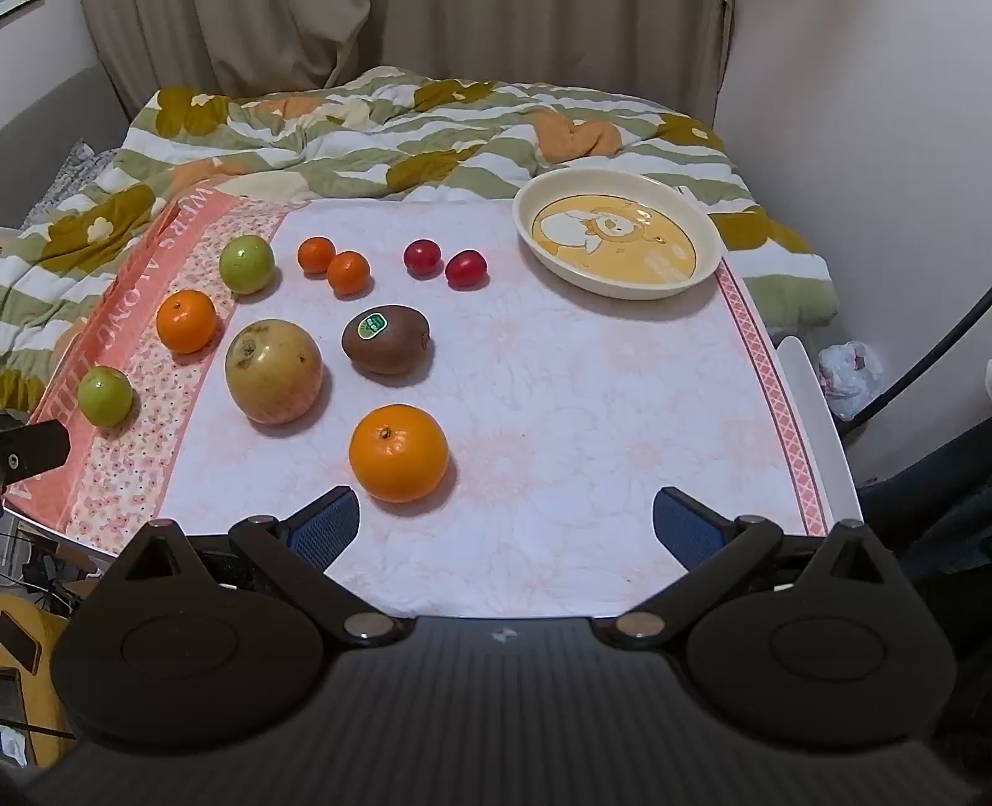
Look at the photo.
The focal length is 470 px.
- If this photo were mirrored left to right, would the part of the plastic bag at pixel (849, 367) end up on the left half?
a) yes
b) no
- a
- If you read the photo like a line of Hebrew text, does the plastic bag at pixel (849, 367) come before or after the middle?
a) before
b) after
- a
